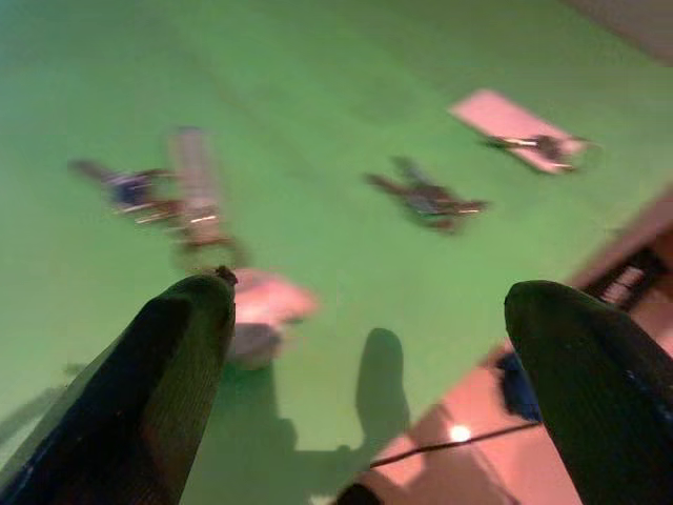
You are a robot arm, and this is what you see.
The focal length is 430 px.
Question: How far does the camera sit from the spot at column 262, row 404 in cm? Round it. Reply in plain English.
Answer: About 16 centimetres from the camera.

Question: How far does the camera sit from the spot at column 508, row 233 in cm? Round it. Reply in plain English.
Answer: About 23 centimetres from the camera.

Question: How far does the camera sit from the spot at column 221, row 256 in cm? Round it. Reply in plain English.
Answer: About 19 centimetres from the camera.

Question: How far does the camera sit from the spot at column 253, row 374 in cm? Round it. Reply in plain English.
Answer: About 17 centimetres from the camera.

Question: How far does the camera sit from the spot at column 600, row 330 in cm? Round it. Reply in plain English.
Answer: About 7 centimetres from the camera.

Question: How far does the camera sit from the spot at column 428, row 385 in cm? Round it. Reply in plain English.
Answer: About 18 centimetres from the camera.

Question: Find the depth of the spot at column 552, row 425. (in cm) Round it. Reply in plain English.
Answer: Around 8 centimetres.

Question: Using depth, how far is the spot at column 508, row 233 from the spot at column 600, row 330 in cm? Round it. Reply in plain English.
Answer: My estimate is 17 centimetres.

